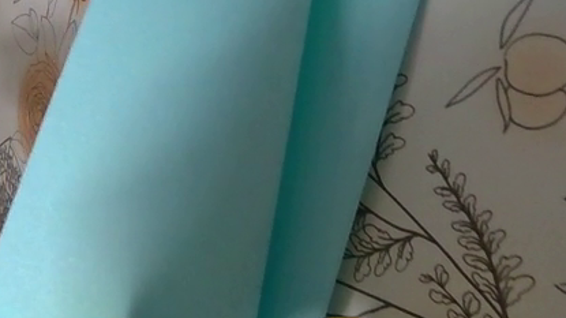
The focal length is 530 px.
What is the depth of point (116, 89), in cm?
9.4
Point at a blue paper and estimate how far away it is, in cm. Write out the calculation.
Location: (142, 216)
Edges: (48, 111), (283, 152)
Span in the image = √((283 − 48)² + (152 − 111)²) = 239 px
Actual span ≈ 4.3 cm
Depth = focal length × actual span / span in the image = 530 × 4.3 / 239 = 9.5 cm
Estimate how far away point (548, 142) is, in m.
0.073
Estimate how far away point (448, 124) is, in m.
0.084
